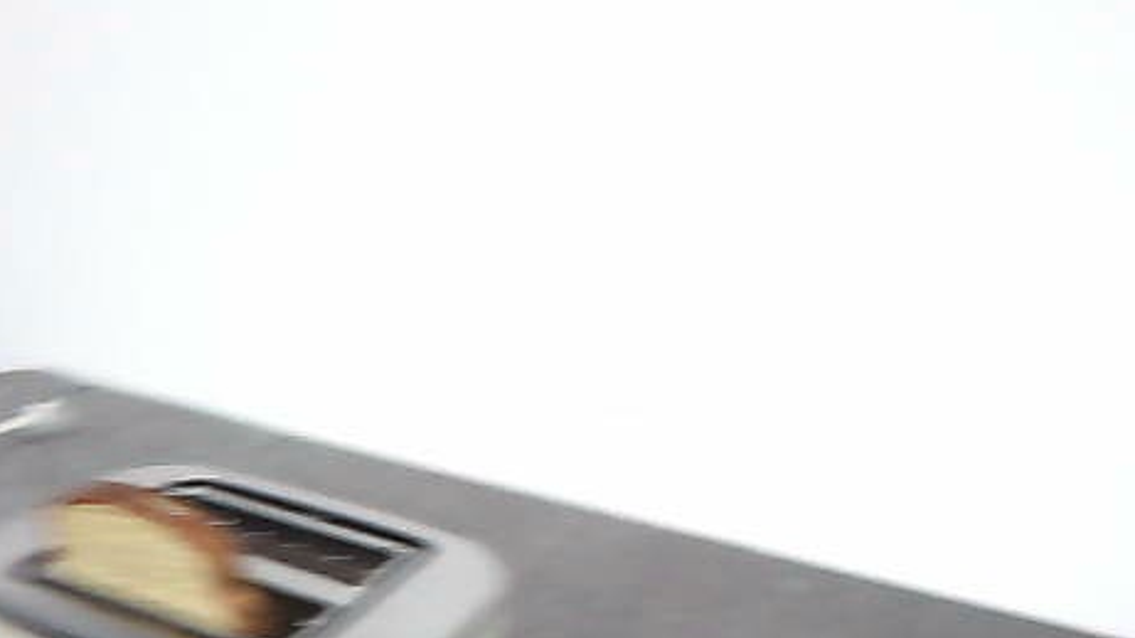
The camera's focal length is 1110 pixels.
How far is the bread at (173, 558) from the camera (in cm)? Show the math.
True size ≈ 10.0 cm
Opposite edges: (50, 517), (259, 588)
Apparent size = √((259 - 50)² + (588 - 517)²) = 221 px
Distance from the camera = focal length × true size / apparent size = 1110 × 10.0 / 221 = 50.2 cm
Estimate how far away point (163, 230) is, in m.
1.008
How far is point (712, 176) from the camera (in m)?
0.787
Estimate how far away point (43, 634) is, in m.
0.488
